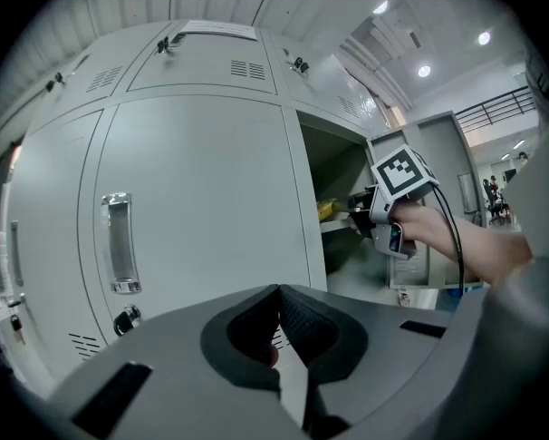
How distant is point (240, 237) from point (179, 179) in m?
0.09

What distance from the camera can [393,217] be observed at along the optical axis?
166mm

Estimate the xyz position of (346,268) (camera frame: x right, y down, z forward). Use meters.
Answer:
(0.282, 0.189, 0.484)

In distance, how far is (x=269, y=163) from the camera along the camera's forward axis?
0.567ft

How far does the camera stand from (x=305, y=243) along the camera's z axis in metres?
0.18

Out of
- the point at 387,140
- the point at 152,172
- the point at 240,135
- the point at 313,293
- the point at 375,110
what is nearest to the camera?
the point at 313,293

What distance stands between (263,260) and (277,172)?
0.12 m

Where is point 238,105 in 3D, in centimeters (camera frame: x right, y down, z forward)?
(-5.3, -16.9, 16.3)

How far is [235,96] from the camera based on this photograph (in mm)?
162

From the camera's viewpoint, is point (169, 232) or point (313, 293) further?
point (169, 232)

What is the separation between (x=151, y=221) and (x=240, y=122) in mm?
165

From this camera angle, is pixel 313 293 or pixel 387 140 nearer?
pixel 313 293

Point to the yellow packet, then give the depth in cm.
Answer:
[327,208], 29.4 cm

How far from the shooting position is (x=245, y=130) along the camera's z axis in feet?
0.54

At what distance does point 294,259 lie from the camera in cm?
17.4

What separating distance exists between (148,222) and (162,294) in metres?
0.08

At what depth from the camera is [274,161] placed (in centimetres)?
17.6

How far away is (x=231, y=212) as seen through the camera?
0.486ft
